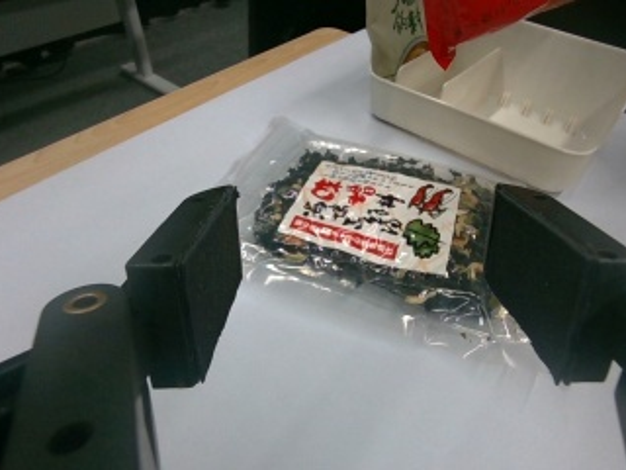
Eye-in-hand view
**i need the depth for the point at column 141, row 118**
18.0 inches

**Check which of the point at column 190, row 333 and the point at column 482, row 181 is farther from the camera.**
the point at column 482, row 181

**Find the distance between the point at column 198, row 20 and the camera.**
93.2 inches

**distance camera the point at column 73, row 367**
2.3 inches

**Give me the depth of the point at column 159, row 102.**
19.1 inches

